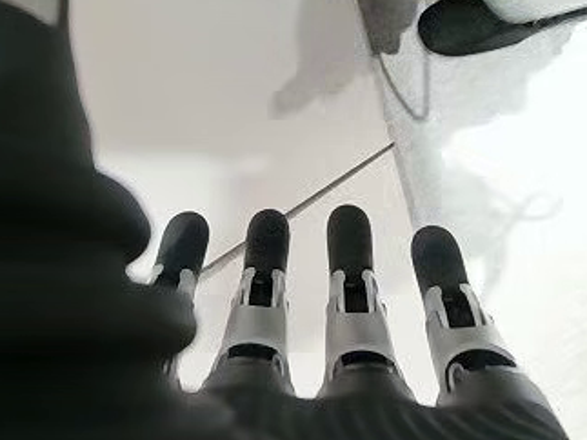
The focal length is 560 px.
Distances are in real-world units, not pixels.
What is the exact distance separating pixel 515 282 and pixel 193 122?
0.483m

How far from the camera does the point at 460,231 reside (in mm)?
634

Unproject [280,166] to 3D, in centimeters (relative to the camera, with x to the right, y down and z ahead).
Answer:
(-0.7, -3.1, 32.2)

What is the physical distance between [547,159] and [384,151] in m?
0.179

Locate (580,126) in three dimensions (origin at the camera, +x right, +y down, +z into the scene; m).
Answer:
(0.278, -0.093, 0.556)

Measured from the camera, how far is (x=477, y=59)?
0.572 metres

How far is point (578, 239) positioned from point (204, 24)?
1.558ft

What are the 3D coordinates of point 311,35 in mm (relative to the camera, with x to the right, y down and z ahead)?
(14, -135, 400)

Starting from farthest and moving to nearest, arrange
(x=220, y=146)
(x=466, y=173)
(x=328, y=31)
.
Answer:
(x=466, y=173) > (x=328, y=31) > (x=220, y=146)

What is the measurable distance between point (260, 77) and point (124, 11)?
11.3cm

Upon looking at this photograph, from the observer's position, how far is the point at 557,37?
0.538 m

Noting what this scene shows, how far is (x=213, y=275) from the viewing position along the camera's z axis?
24.3cm

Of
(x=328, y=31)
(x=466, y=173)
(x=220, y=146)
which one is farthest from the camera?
(x=466, y=173)

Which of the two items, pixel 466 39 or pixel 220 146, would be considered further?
pixel 466 39

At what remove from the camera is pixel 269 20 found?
0.338m

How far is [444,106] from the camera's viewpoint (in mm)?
598

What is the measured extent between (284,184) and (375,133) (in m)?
0.208

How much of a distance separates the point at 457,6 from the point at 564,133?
16.4cm

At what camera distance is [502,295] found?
63.9cm

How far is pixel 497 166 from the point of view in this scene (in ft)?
1.963

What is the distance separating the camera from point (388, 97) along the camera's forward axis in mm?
613
